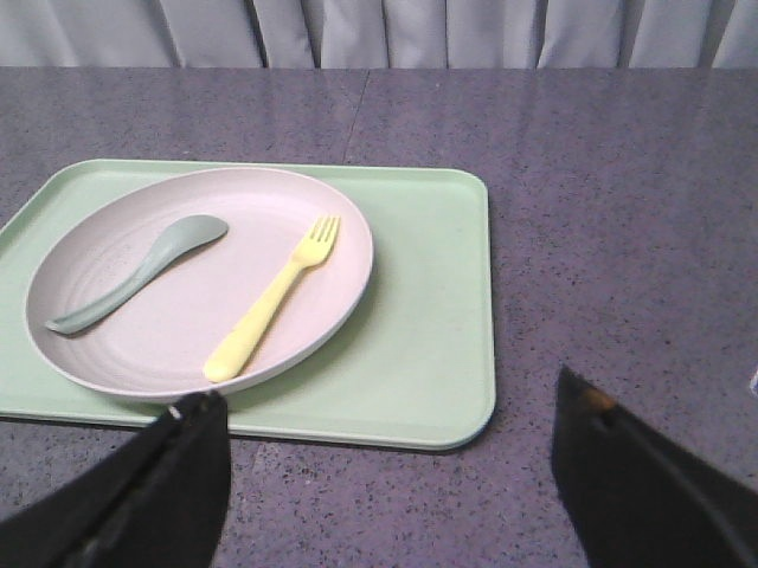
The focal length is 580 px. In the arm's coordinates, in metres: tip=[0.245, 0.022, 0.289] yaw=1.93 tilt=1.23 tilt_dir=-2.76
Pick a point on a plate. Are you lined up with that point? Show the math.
Plate: at (146, 354)
Where the gripper would land if lowered straight down: below the image
Gap right in the image ≈ -0.161 m
Gap up in the image ≈ 0.179 m
Image right, in the arm's axes = (cos(yaw), sin(yaw)) = (cos(1.93), sin(1.93)) = (-0.352, 0.936)
Image up, in the arm's axes = (-sin(yaw), cos(yaw)) = (-0.936, -0.352)
Move = gap right × image right + gap up × image up = -0.161 × (-0.352, 0.936) + 0.179 × (-0.936, -0.352) = (-0.111, -0.214) m
Goal = tip + move = (0.245, 0.022) + (-0.111, -0.214) = (0.134, -0.192) m
Length of the move = √((-0.111)² + (-0.214)²) = 0.241 m
Lined up (within 0.02 m)? 0.241 ≥ 0.02, so no
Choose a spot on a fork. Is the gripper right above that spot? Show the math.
Fork: at (312, 251)
Where the gripper would land if lowered straight down: below the image
Gap right in the image ≈ -0.063 m
Gap up in the image ≈ 0.267 m
Image right, in the arm's axes = (cos(yaw), sin(yaw)) = (cos(1.93), sin(1.93)) = (-0.352, 0.936)
Image up, in the arm's axes = (-sin(yaw), cos(yaw)) = (-0.936, -0.352)
Move = gap right × image right + gap up × image up = -0.063 × (-0.352, 0.936) + 0.267 × (-0.936, -0.352) = (-0.228, -0.153) m
Goal = tip + move = (0.245, 0.022) + (-0.228, -0.153) = (0.017, -0.131) m
Length of the move = √((-0.228)² + (-0.153)²) = 0.275 m
Lined up (within 0.02 m)? 0.275 ≥ 0.02, so no
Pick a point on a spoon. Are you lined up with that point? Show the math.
Spoon: at (191, 231)
Where the gripper would land if lowered straight down: below the image
Gap right in the image ≈ -0.154 m
Gap up in the image ≈ 0.285 m
Image right, in the arm's axes = (cos(yaw), sin(yaw)) = (cos(1.93), sin(1.93)) = (-0.352, 0.936)
Image up, in the arm's axes = (-sin(yaw), cos(yaw)) = (-0.936, -0.352)
Move = gap right × image right + gap up × image up = -0.154 × (-0.352, 0.936) + 0.285 × (-0.936, -0.352) = (-0.213, -0.244) m
Goal = tip + move = (0.245, 0.022) + (-0.213, -0.244) = (0.032, -0.222) m
Length of the move = √((-0.213)² + (-0.244)²) = 0.324 m
Lined up (within 0.02 m)? 0.324 ≥ 0.02, so no
